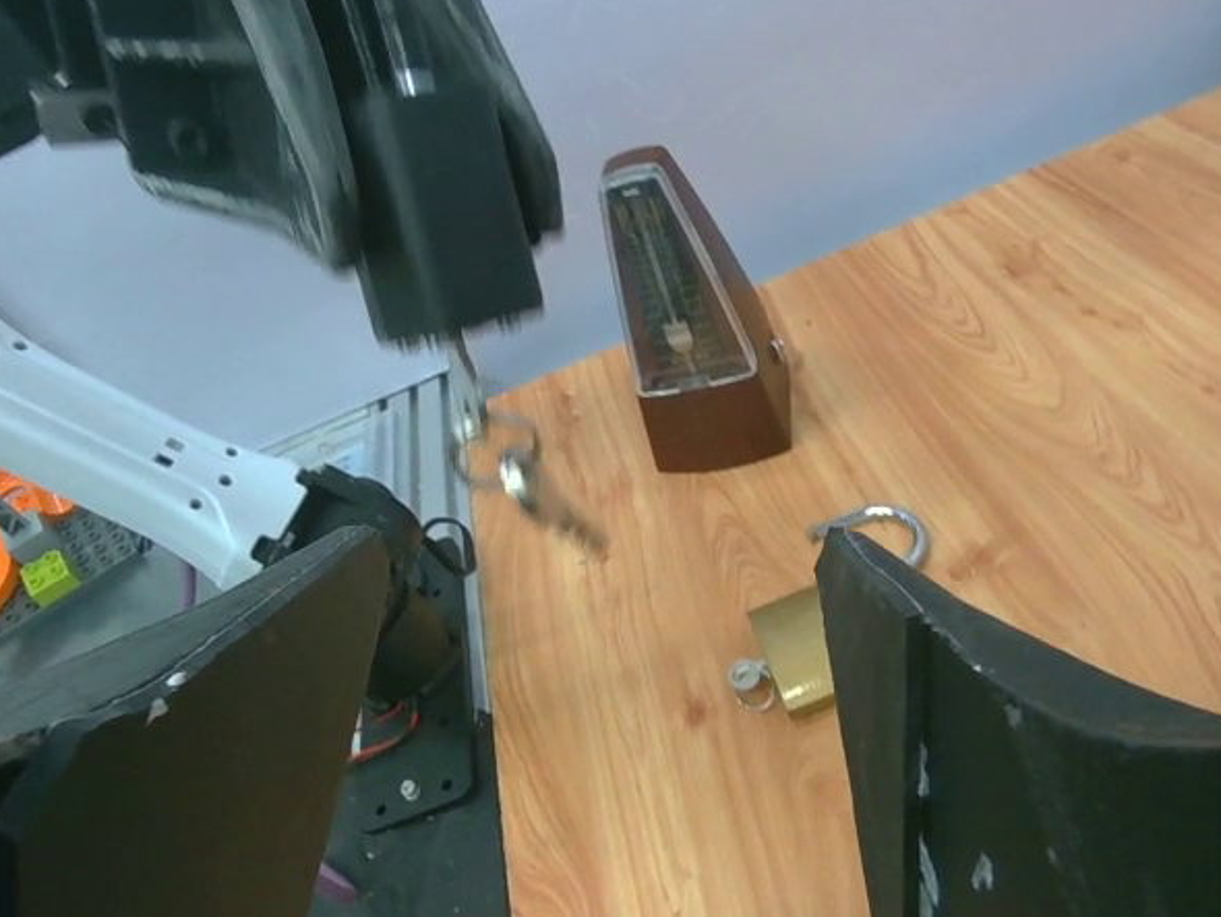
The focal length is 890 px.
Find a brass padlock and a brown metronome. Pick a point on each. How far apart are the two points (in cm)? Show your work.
Brass padlock: pixel (791, 619), depth: about 47.4 cm
Brown metronome: pixel (704, 346), depth: about 54.4 cm
Gap across the image: about 15.8 cm
Depth gap = 54.4 - 47.4 = 7.0 cm
Straight-line distance = sqrt(gap across the image^2 + depth gap^2) = sqrt(15.8^2 + 7.0^2) = 17.3 cm
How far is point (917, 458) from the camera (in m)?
0.538
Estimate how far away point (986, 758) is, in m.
0.075
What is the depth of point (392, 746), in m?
0.514
